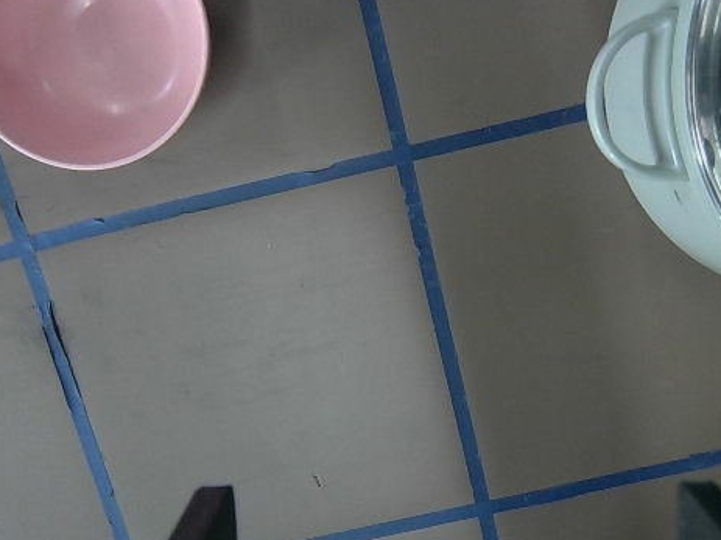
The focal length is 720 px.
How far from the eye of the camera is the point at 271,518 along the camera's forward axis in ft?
1.596

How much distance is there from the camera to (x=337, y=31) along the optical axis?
41.3 centimetres

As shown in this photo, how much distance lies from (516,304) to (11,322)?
1.034 feet

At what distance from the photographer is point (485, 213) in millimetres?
432

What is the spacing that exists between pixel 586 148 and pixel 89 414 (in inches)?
13.91

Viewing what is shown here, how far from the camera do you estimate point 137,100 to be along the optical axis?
41.9cm

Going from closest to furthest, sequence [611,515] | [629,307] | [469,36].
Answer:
[469,36], [629,307], [611,515]

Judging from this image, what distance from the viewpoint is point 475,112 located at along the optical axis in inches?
16.50

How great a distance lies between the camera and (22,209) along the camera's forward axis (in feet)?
1.466

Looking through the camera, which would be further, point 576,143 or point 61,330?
point 61,330

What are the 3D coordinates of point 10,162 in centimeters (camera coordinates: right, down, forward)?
(-21.0, -6.5, 44.1)

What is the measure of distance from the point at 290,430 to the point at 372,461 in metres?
0.057

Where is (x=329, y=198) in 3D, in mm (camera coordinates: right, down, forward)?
(-19, -43, 435)

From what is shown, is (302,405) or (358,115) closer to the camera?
(358,115)

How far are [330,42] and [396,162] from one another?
79mm

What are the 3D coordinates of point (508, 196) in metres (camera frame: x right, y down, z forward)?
(0.089, -0.044, 0.429)

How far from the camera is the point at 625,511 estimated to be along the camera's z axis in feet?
1.551

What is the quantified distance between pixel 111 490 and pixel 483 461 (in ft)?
0.801

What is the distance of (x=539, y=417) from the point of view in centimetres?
46.0

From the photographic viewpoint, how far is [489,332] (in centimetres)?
44.9

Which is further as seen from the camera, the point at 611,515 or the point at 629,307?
the point at 611,515

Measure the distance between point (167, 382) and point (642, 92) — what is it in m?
0.329

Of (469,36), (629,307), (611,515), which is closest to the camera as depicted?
(469,36)
